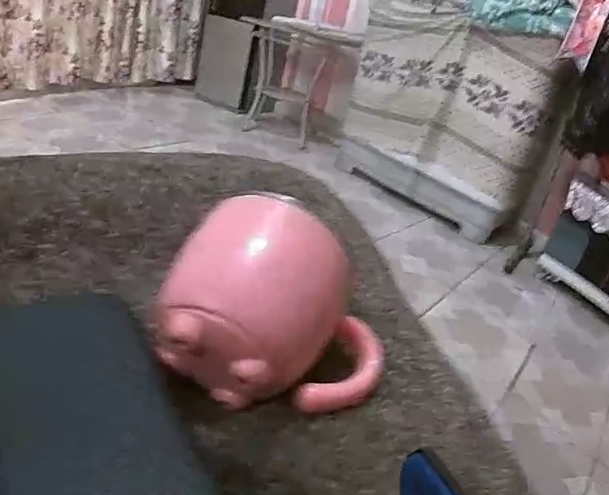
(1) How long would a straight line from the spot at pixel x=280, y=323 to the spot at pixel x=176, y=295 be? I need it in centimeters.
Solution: 4.4
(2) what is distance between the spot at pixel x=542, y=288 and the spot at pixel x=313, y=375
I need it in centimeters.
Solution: 177.1
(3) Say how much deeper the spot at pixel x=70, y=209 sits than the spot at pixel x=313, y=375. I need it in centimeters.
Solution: 6.8
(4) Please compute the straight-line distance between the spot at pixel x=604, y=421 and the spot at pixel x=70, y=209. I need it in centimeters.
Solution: 140.9
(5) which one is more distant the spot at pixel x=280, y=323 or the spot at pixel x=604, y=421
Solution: spot at pixel x=604, y=421
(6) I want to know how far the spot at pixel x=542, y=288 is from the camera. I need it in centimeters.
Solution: 175.0
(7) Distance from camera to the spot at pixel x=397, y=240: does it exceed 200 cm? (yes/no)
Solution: No.
